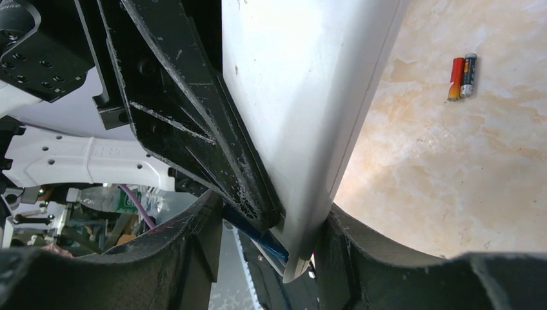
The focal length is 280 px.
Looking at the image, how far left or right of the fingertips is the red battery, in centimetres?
Right: 18.9 centimetres

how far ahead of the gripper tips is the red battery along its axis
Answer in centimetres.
16.8 centimetres

